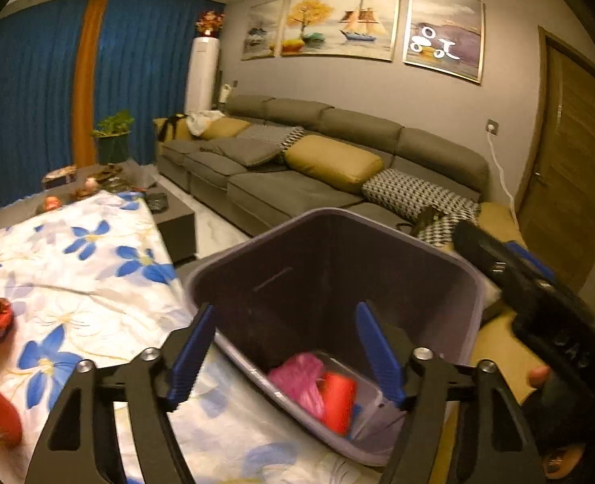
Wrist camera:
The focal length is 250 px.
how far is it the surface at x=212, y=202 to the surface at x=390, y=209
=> 3.8 feet
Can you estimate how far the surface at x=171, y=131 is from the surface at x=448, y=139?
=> 8.1 feet
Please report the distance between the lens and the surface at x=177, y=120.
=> 6.9 feet
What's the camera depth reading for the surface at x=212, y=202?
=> 5.3 feet
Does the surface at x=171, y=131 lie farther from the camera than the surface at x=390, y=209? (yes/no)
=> yes
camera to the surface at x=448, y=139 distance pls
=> 4.4 feet
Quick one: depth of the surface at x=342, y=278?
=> 1.1 feet
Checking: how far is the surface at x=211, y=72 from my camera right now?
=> 7.8 feet
